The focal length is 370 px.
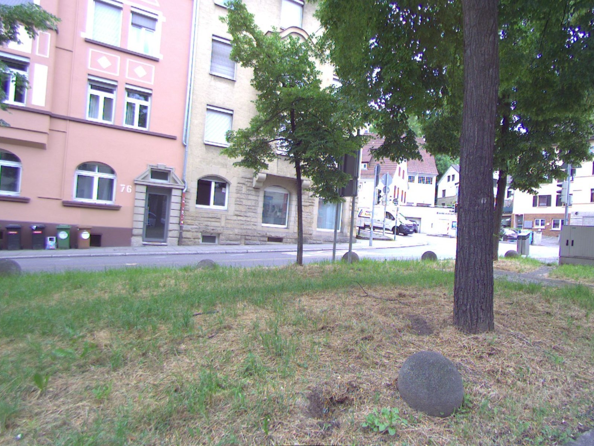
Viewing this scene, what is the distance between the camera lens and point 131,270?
597cm

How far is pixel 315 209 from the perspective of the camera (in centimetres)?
2123

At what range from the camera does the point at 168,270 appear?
6134mm

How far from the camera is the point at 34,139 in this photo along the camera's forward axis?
14518mm

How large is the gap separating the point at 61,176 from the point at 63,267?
435 inches

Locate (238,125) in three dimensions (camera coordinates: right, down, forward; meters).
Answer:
(-1.22, -1.97, 7.76)

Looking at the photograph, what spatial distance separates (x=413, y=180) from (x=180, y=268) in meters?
62.8

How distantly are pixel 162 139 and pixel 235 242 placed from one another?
549cm

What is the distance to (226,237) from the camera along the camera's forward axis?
59.1 feet

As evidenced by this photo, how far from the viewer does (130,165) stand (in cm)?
1600

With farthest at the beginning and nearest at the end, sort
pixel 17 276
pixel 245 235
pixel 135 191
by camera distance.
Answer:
pixel 245 235 → pixel 135 191 → pixel 17 276

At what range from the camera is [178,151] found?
1681 centimetres

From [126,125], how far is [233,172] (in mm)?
4986

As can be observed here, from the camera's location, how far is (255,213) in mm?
18866

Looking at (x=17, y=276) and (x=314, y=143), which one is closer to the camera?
(x=17, y=276)

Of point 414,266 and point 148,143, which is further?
point 148,143

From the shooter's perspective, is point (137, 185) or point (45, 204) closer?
point (45, 204)

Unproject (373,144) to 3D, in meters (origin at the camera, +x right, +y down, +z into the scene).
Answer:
(1.31, -1.30, 6.22)

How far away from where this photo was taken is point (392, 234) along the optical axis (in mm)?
28468

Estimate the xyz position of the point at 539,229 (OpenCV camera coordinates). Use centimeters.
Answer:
(3252, 79, 4768)

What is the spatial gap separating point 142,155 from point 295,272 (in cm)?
1293

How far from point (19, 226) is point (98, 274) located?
1096cm

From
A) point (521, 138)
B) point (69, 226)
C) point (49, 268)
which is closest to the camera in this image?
point (49, 268)
